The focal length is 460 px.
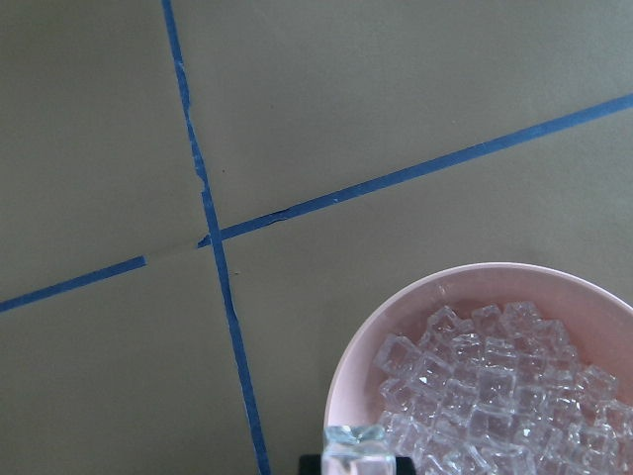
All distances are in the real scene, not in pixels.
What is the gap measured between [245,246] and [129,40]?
259 mm

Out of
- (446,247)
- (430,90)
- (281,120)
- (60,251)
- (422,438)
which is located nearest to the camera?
(422,438)

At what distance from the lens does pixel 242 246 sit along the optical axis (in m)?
0.406

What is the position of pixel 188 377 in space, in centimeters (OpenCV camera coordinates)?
(-11.2, 12.3, 39.7)

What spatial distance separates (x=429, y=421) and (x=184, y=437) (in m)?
0.212

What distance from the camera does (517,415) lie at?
0.953 ft

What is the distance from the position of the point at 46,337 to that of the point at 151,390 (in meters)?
0.123

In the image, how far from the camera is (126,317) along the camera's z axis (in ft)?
1.378

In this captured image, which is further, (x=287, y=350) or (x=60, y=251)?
(x=60, y=251)

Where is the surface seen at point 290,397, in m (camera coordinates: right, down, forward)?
(-0.022, 0.132, 0.374)

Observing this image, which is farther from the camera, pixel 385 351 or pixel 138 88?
pixel 138 88

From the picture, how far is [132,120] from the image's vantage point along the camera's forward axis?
455 mm

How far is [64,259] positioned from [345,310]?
28.1 centimetres

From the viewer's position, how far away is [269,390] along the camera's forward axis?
1.244 feet

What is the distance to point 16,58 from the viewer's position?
1.657 feet

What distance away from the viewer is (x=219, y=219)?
1.364 feet

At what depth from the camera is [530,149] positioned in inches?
14.35

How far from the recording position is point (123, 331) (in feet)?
1.373

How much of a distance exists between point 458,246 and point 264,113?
0.691ft

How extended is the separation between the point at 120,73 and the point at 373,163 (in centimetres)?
28.1

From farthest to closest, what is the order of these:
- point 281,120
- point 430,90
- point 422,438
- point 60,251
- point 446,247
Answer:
1. point 60,251
2. point 281,120
3. point 430,90
4. point 446,247
5. point 422,438

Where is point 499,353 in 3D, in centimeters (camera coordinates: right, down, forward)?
(12.2, 7.9, 30.5)

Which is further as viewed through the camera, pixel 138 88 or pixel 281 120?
pixel 138 88
